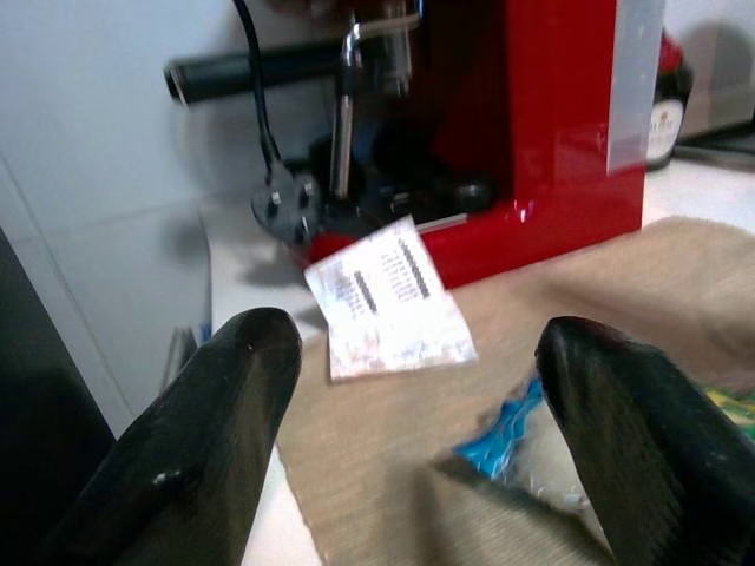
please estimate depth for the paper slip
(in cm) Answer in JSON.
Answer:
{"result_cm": 27.8}
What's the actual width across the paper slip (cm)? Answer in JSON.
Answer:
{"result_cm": 7.4}
